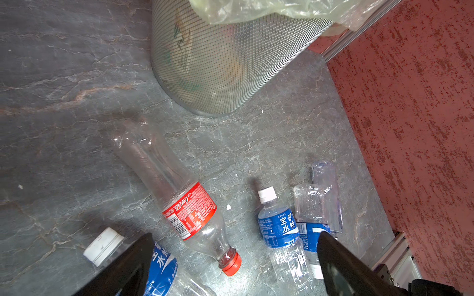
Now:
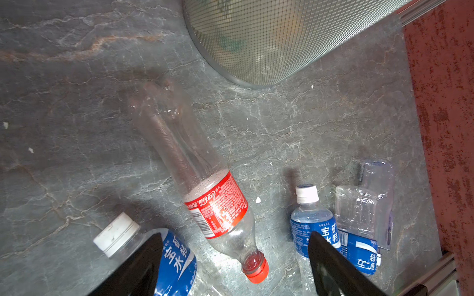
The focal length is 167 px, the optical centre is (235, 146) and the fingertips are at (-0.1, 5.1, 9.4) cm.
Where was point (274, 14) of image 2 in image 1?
[221, 64]
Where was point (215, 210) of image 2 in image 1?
[189, 212]
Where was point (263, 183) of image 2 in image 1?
[231, 192]
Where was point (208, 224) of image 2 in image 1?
[184, 226]
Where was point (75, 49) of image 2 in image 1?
[62, 101]
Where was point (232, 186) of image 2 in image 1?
[202, 192]
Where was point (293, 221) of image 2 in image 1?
[259, 219]
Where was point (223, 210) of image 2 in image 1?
[195, 211]
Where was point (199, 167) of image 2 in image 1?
[175, 183]
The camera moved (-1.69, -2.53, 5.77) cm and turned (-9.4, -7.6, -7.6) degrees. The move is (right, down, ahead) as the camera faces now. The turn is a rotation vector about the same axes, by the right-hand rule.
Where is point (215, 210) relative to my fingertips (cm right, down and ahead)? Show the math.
In image 1: (189, 212)
Lens distortion: small
Corrected for the turn = (189, 212) rotated by (9.4, 7.6, 7.6) degrees = (208, 176)
Disparity in y = 176 - 210 = -34 px
Pixels from centre = 176 - 146 = 30 px
Depth = (focal length × move down - pixels from centre × move ahead) / disparity = (167 × (-2.53) - 30 × 5.77) / (-34) = (-422.51 - 173.1) / (-34) = -595.61 / (-34) = 17.5 cm
Right of the camera ≈ -2.0 cm
Down from the camera ≈ 6.2 cm
Offset = (right, down, depth) - fingertips = (-2.0, 6.2, 17.5) - (-0.1, 5.1, 9.4) = (-1.9, 1.1, 8.1) cm
If I closed now, would that point be between the fingertips? no
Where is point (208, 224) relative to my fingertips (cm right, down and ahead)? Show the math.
In image 1: (184, 226)
Lens distortion: small
Corrected for the turn = (184, 226) rotated by (9.4, 7.6, 7.6) degrees = (202, 187)
Disparity in y = 187 - 224 = -37 px
Pixels from centre = 187 - 146 = 41 px
Depth = (focal length × move down - pixels from centre × move ahead) / disparity = (167 × (-2.53) - 41 × 5.77) / (-37) = (-422.51 - 236.57) / (-37) = -659.08 / (-37) = 17.8 cm
Right of the camera ≈ -2.9 cm
Down from the camera ≈ 7.8 cm
Offset = (right, down, depth) - fingertips = (-2.9, 7.8, 17.8) - (-0.1, 5.1, 9.4) = (-2.8, 2.7, 8.4) cm
If I closed now, would that point be between the fingertips? no
